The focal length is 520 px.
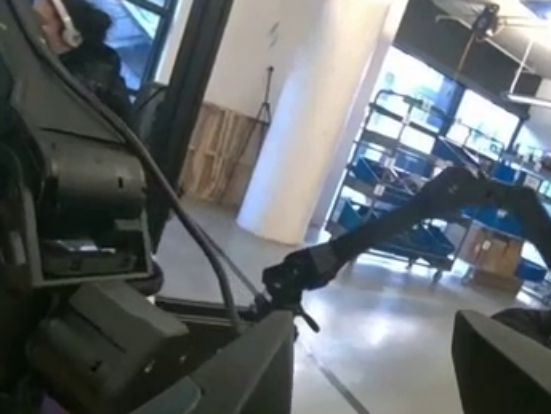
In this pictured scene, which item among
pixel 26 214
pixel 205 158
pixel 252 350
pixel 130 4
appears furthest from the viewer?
pixel 205 158

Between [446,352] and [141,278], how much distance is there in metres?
3.735

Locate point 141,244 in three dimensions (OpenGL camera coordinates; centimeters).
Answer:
(-7.7, -2.2, -31.1)

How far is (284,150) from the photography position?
471.9cm

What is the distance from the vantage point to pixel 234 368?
75 millimetres

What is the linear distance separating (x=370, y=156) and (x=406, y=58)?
102.1cm

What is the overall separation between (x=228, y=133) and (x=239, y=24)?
0.956 metres

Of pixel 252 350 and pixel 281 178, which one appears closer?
pixel 252 350

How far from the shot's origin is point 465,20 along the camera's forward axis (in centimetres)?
511.8

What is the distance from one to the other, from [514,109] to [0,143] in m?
5.745

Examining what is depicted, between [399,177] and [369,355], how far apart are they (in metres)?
2.394

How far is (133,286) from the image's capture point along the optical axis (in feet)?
0.984

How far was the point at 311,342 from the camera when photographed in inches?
120.81

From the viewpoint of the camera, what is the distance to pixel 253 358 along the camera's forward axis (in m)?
0.079

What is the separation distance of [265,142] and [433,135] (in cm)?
170.2

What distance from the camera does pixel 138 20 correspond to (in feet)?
14.294

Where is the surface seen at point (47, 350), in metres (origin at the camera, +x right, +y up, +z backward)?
(-0.107, -0.068, -0.254)

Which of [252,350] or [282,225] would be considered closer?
[252,350]

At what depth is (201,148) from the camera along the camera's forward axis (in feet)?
16.230

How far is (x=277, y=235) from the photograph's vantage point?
4765 mm

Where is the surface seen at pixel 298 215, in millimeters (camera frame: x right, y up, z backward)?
(224, -86, -4761)

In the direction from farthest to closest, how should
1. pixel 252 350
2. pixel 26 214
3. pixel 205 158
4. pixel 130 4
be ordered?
pixel 205 158
pixel 130 4
pixel 26 214
pixel 252 350

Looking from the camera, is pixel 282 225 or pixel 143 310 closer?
pixel 143 310
